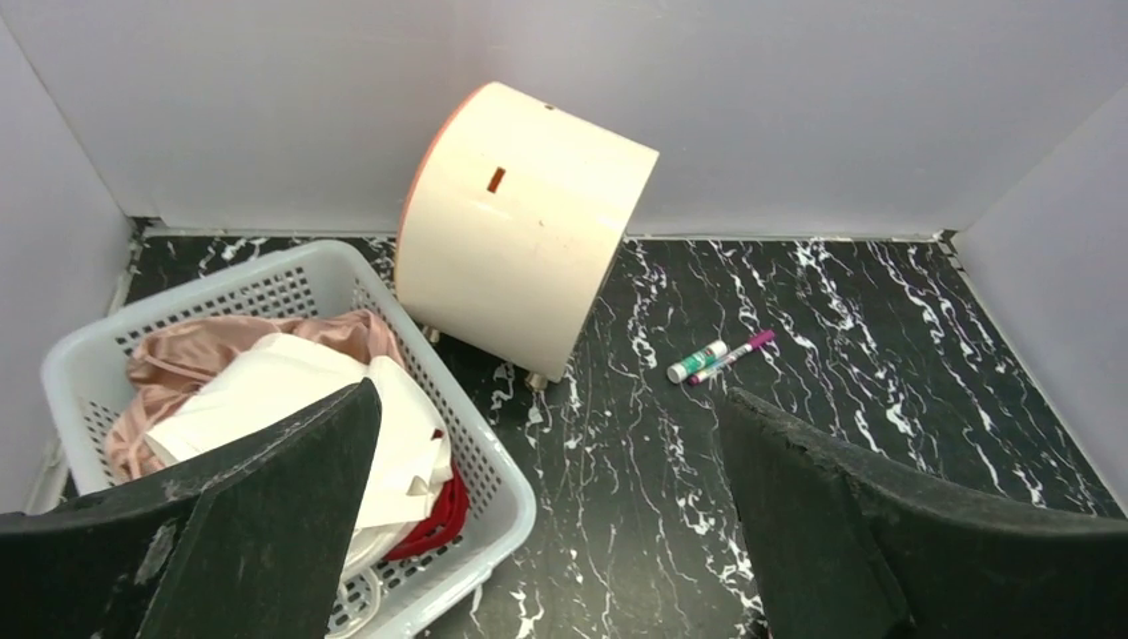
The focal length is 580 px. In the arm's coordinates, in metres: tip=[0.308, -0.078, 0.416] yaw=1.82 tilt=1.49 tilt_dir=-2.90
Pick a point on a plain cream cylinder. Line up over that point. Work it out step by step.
Plain cream cylinder: at (530, 179)
Going straight down, the gripper lands at: (453, 626)
Offset right in the image ≈ 0.014 m
Offset up in the image ≈ 0.282 m
Image right, in the arm's axes = (cos(yaw), sin(yaw)) = (cos(1.82), sin(1.82)) = (-0.247, 0.969)
Image up, in the arm's axes = (-sin(yaw), cos(yaw)) = (-0.969, -0.247)
Move = offset right × image right + offset up × image up = 0.014 × (-0.247, 0.969) + 0.282 × (-0.969, -0.247) = (-0.277, -0.056) m
New position = tip + move = (0.308, -0.078) + (-0.277, -0.056) = (0.031, -0.134) m
Length of the move = √((-0.277)² + (-0.056)²) = 0.283 m
Lined up before the move (within 0.02 m)? 0.283 ≥ 0.02, so no
